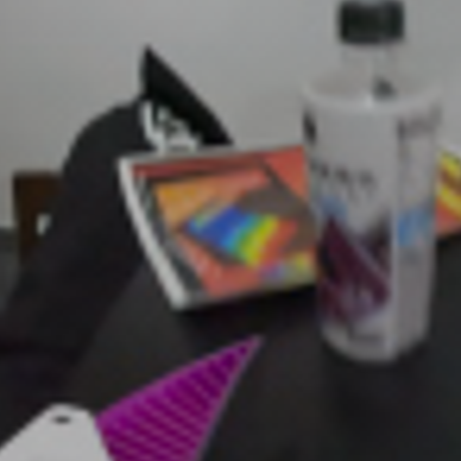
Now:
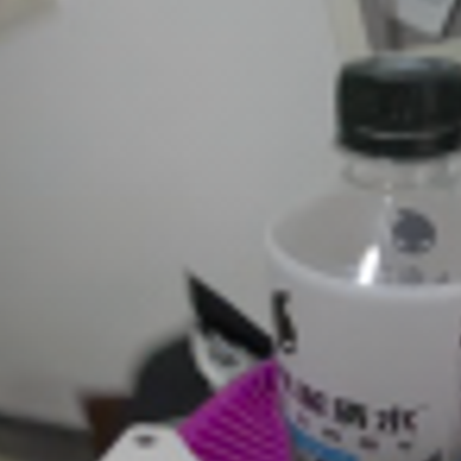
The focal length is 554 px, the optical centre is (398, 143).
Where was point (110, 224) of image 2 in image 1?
[58, 21]
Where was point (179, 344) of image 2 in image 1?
[129, 113]
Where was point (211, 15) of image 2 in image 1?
out of view
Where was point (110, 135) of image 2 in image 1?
out of view
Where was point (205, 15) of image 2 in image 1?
out of view
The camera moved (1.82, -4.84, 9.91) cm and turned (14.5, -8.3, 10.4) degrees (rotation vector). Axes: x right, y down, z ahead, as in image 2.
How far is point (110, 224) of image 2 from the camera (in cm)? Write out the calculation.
Same point in image 1: (58, 21)
Lens distortion: too large to triangulate
Estimated depth: about 127.9 cm
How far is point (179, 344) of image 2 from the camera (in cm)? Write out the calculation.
Same point in image 1: (129, 113)
Lens distortion: too large to triangulate
Estimated depth: about 57.4 cm
